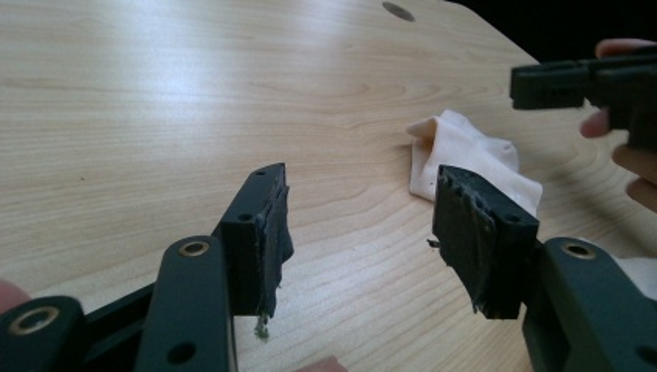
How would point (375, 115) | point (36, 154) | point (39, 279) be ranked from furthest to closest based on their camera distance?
point (375, 115) > point (36, 154) > point (39, 279)

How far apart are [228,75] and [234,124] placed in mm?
47

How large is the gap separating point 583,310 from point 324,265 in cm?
10.4

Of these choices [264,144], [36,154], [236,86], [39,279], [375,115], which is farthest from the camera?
[375,115]

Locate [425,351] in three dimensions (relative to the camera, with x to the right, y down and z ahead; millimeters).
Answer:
(40, 68, 137)

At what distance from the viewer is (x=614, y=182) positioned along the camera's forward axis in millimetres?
331

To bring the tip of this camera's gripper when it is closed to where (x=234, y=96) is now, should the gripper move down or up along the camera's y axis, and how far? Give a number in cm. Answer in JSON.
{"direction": "up", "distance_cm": 6.0}

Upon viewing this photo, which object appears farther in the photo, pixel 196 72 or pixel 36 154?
pixel 196 72

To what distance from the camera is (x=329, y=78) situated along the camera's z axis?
0.836 feet

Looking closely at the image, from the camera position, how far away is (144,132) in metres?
0.157

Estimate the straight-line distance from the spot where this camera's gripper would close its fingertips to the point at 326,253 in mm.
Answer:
45

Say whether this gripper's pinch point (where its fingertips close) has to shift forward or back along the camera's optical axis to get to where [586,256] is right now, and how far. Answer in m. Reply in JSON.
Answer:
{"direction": "back", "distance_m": 0.049}

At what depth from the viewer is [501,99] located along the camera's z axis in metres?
0.365

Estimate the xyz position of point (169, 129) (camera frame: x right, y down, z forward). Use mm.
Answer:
(-78, -28, 164)

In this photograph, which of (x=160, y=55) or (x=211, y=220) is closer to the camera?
(x=211, y=220)

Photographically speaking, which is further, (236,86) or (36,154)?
(236,86)

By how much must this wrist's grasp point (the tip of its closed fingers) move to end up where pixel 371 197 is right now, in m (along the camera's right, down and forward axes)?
(0.014, -0.001, 0.072)

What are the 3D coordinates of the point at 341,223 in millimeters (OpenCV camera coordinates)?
(6, 18, 165)

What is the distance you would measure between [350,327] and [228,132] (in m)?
0.114

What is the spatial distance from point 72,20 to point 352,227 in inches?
7.71

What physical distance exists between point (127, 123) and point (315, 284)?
0.115 metres

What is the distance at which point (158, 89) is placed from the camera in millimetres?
180

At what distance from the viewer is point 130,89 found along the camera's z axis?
0.172 meters

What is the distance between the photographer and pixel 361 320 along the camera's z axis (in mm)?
136

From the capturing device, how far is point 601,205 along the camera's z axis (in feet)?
0.938

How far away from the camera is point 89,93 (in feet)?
0.525

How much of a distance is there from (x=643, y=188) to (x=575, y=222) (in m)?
0.046
